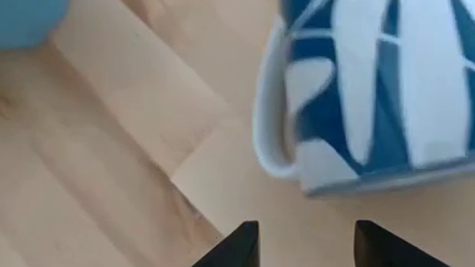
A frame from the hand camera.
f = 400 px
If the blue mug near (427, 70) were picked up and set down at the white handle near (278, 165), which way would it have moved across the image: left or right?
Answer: left
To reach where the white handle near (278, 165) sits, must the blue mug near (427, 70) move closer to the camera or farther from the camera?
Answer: farther
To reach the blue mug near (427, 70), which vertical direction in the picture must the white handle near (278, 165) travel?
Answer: up
